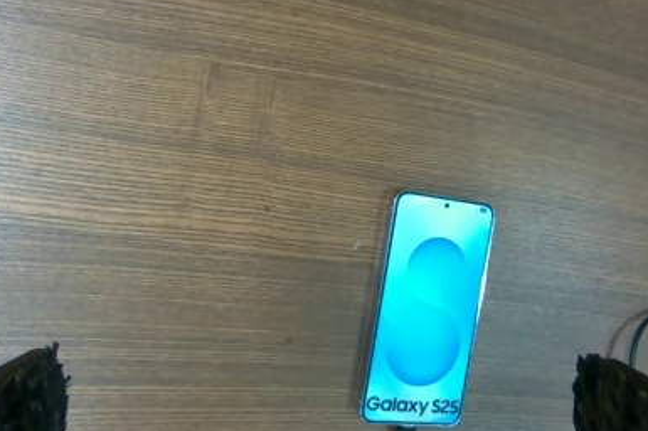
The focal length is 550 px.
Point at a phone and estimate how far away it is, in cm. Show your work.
Location: (440, 224)
Opposite edges: (410, 424), (446, 197)
Apparent size = √((446 - 410)² + (424 - 197)²) = 230 px
Actual size ≈ 14.6 cm
Distance = focal length · actual size / apparent size = 550 · 14.6 / 230 = 34.9 cm
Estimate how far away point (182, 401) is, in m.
0.311
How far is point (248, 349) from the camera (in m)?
0.321
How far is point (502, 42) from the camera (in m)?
0.360
